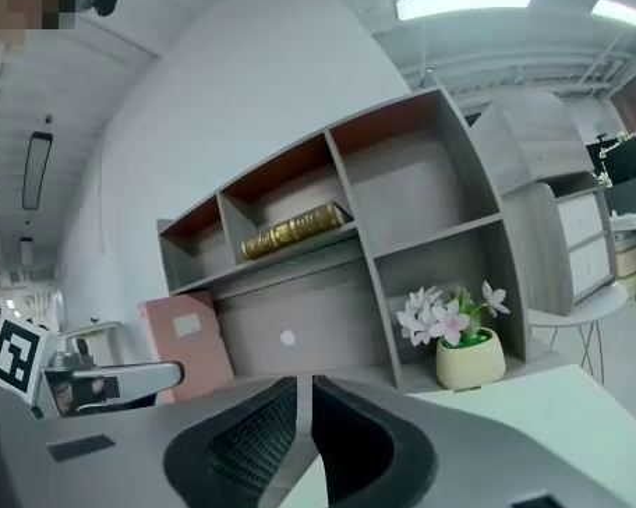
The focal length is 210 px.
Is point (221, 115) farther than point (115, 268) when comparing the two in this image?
No

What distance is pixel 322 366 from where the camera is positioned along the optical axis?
55.0 cm

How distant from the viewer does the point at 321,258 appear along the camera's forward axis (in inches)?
21.26

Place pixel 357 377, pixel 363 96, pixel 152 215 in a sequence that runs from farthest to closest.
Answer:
1. pixel 152 215
2. pixel 363 96
3. pixel 357 377

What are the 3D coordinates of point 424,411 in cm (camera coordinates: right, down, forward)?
(4.1, 5.8, 6.3)

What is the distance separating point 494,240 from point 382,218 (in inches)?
9.73

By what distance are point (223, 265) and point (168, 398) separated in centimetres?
44.8

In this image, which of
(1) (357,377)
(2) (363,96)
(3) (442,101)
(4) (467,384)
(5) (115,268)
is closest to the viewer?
(4) (467,384)

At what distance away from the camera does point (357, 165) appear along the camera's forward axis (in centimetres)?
52.0

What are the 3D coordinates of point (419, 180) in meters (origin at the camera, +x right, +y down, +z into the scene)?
(0.241, -0.176, 0.472)

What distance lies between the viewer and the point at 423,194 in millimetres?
469

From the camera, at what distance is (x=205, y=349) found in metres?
0.569

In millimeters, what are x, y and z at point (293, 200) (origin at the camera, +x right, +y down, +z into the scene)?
(-67, -152, 583)

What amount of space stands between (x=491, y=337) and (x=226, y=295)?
2.325 feet

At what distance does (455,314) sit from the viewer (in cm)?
31.4

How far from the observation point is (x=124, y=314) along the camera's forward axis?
1005mm

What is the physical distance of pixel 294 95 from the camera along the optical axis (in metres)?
0.602

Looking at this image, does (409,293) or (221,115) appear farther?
(221,115)

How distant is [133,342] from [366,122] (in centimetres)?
161.6

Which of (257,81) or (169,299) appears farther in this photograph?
(257,81)

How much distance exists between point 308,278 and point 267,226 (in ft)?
0.655

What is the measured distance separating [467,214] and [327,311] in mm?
421

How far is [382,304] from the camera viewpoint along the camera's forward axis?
1.221ft
